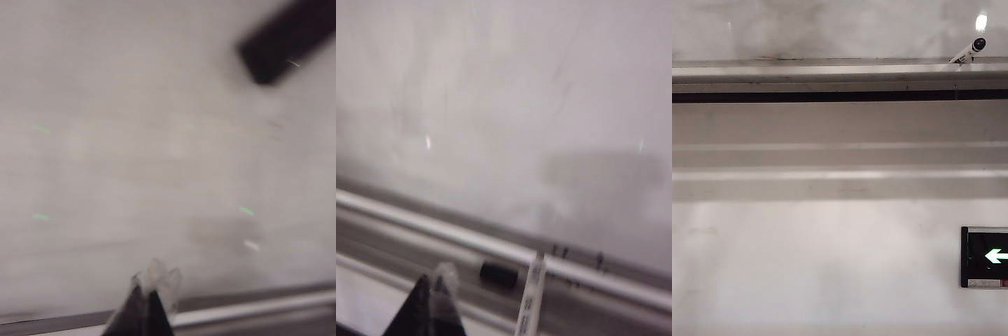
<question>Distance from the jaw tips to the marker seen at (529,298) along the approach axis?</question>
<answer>approx. 5.2 inches</answer>
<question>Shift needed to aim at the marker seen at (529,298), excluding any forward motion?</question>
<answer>right by 2.6 inches and down by 7.3 inches</answer>
